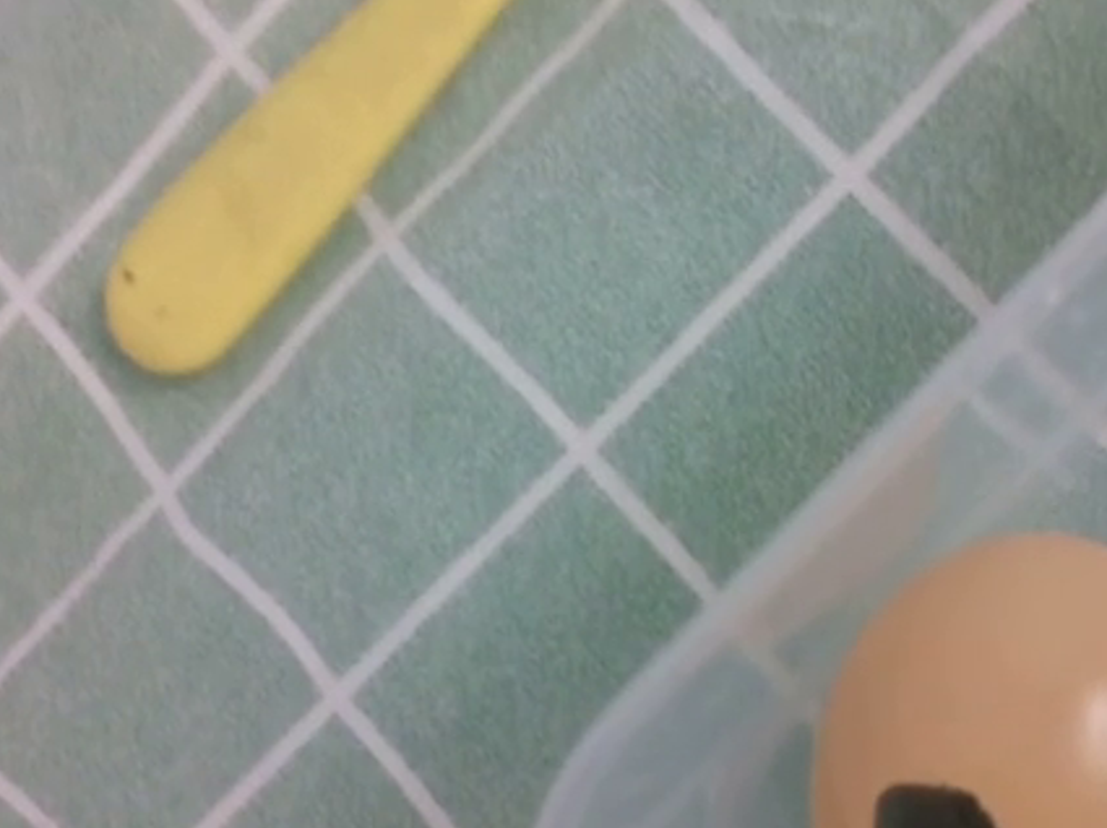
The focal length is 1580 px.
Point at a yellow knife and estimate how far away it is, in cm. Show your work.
Pixel: (246, 217)
Opposite edges: (274, 84), (374, 168)
Span in the image = √((374 - 274)² + (168 - 84)²) = 131 px
Real span ≈ 1.9 cm
Depth = focal length · real span / span in the image = 1580 · 1.9 / 131 = 22.9 cm
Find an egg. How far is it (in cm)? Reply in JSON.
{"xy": [1032, 675], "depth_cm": 14.3}
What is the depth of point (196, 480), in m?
0.233
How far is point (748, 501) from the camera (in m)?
0.200
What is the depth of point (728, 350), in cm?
20.3
